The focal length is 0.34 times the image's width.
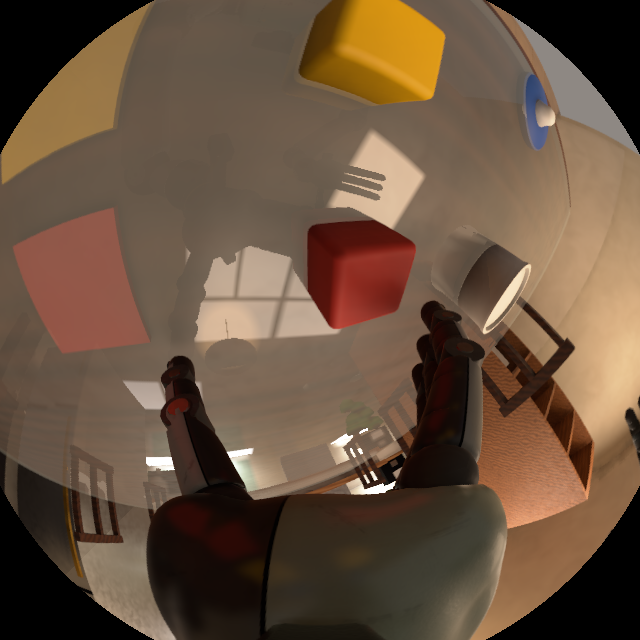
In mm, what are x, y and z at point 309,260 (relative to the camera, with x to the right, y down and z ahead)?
(-6, -33, 118)

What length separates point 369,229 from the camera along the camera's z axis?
105mm

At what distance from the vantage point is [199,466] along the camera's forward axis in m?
0.05

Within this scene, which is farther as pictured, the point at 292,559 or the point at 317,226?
the point at 317,226

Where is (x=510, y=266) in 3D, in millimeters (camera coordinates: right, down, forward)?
(207, -58, 167)

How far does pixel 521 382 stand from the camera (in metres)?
1.63

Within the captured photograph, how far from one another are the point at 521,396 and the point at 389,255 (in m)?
0.95

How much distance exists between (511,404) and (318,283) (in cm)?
99.2

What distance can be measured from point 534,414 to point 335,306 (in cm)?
198.5

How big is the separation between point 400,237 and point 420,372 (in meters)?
0.09

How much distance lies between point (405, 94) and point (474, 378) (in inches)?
4.35

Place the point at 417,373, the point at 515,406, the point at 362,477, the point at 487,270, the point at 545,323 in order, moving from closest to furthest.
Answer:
the point at 417,373
the point at 487,270
the point at 545,323
the point at 515,406
the point at 362,477

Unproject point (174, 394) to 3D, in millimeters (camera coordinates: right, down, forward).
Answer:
(-72, 37, 86)

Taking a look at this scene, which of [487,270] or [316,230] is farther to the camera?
[487,270]

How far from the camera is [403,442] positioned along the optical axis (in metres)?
1.25

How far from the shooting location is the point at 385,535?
0.062ft

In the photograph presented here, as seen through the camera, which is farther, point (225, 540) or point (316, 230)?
point (316, 230)

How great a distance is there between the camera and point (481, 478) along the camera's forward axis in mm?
1303

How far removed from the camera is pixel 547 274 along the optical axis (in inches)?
61.29

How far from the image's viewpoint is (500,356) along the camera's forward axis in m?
1.70

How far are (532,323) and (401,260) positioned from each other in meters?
3.20

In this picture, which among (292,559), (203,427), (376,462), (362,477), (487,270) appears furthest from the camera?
(376,462)

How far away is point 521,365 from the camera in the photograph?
567mm
